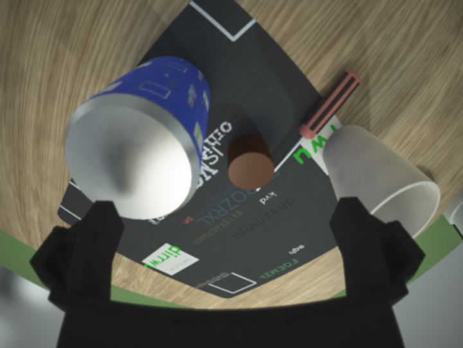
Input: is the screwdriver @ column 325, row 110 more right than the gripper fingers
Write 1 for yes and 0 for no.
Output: 1
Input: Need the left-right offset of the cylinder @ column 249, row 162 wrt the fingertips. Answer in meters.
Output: Roughly 0.020 m right for the cylinder @ column 249, row 162.
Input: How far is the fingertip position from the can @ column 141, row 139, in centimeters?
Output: 5.0 cm from the fingertips.
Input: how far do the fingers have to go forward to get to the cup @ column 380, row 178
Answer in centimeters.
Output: 3.4 cm.
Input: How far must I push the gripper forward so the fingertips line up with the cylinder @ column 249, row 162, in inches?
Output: Around 3.5 in to go.
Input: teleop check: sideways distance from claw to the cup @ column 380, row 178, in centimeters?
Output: Looks like 10.5 cm right.
